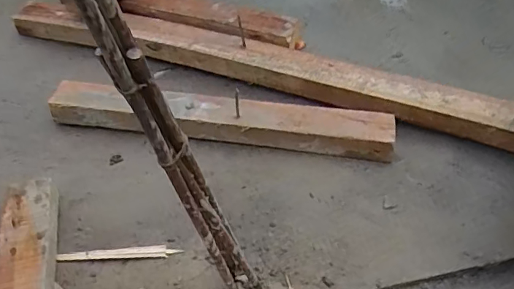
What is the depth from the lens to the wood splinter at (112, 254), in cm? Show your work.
Opposite edges: (57, 255), (183, 251)
Physical span parallel to the image plane ≈ 15.4 cm
Span in the image = √((183 - 57)² + (255 - 251)²) = 126 px
Focal length ≈ 490 px
Depth = focal length · physical span / span in the image = 490 · 15.4 / 126 = 59.9 cm
